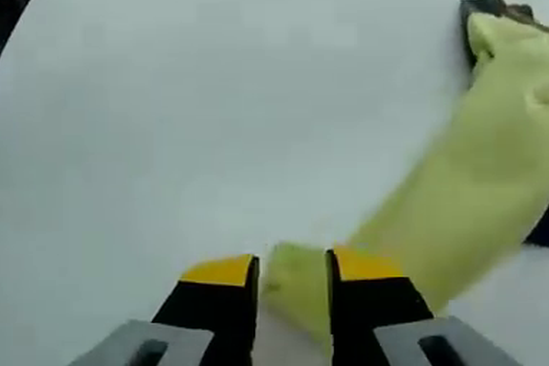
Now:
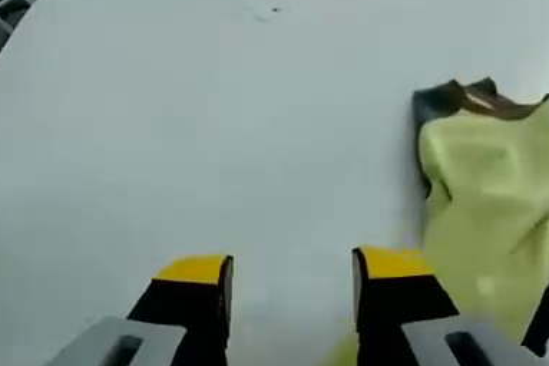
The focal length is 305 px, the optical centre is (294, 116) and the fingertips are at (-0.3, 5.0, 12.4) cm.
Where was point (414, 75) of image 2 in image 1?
out of view
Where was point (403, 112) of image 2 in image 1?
[452, 14]
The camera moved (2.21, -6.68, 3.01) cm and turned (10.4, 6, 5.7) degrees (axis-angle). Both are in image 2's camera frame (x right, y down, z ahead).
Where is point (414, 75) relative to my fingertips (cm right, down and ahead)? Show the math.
In image 1: out of view, so can't triangulate
Depth by eye ~ 32.3 cm
Right of the camera ~ 13.6 cm
Down from the camera ~ -4.6 cm
Offset = (right, down, depth) - fingertips = (13.6, -4.6, 32.3) - (-0.3, 5.0, 12.4) = (13.9, -9.6, 19.9) cm
If I closed now, would that point be between the fingertips? no
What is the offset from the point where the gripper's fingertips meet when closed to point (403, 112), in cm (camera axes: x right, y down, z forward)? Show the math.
In image 1: (452, 14)
Lens distortion: too large to triangulate
Depth by eye ~ 27.8 cm
Right of the camera ~ 10.4 cm
Down from the camera ~ -0.3 cm
Offset = (right, down, depth) - fingertips = (10.4, -0.3, 27.8) - (-0.3, 5.0, 12.4) = (10.7, -5.3, 15.4) cm
If I closed now, would that point be between the fingertips? no
